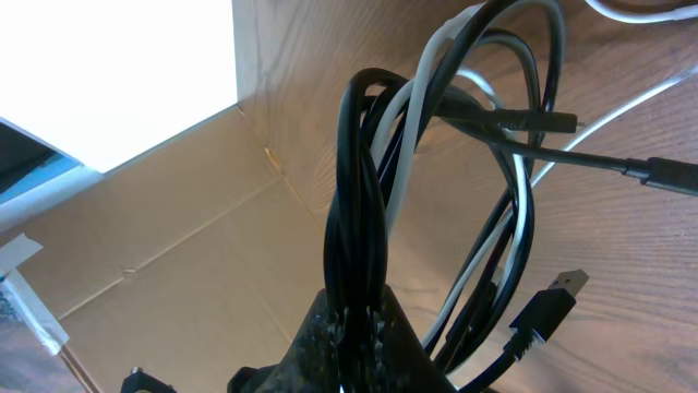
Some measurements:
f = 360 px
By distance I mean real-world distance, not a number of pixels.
The estimated distance from point (286, 329) to point (188, 58) is sixty-one centimetres.
Point (669, 376) lies at a distance from point (496, 92) of about twenty-four centimetres.
Between point (312, 51) and point (418, 254), the distance is thirty centimetres.
Of point (669, 376) and point (188, 58), the more remote from the camera is point (188, 58).
The camera's distance to point (312, 51) is greater than its distance to point (496, 92) by eighteen centimetres.
